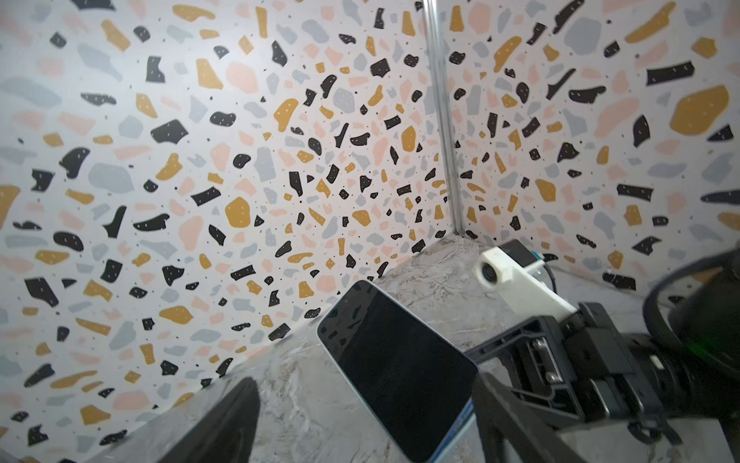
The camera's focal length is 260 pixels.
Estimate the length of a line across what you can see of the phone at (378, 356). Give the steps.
Actual size ≈ 15.3 cm
Opposite edges: (328, 312), (462, 429)
Size in the image = √((462 - 328)² + (429 - 312)²) = 178 px
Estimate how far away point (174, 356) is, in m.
0.59
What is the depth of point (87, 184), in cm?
45.7
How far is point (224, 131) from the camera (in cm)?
54.5
